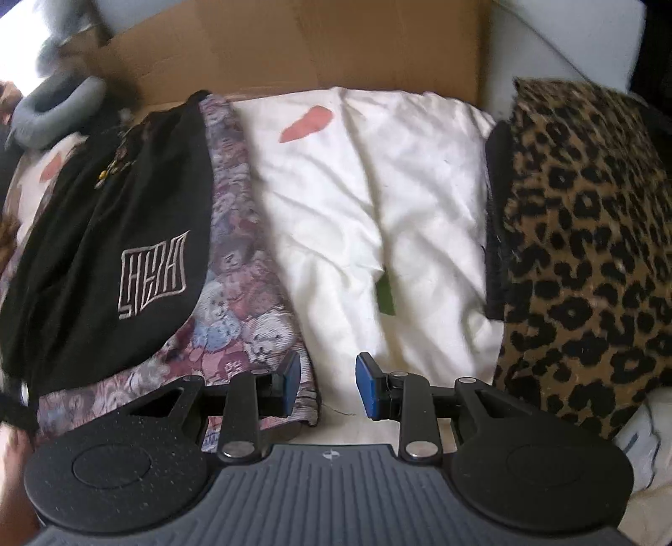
The surface at column 177, row 130 or the surface at column 293, row 343: which one is farther away from the camera?
Answer:
The surface at column 177, row 130
The surface at column 205, row 171 or the surface at column 350, row 402: which one is farther away from the camera?
Answer:
The surface at column 205, row 171
What's the straight distance from the surface at column 380, row 162 over to the surface at column 205, row 171?
Answer:
0.180m
Report the depth value at the surface at column 460, row 58.
Answer:
0.283m
Need depth of the surface at column 110, row 191 from the camera.
Answer:
0.307m
